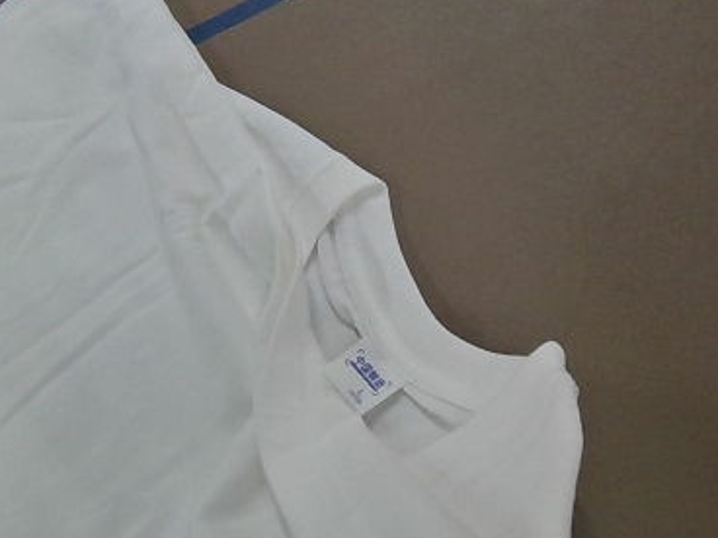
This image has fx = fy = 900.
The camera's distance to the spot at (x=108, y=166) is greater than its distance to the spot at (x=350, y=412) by 7.5 cm.
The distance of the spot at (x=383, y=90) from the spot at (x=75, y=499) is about 22.9 cm.
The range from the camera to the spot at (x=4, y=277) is 44.2 cm.
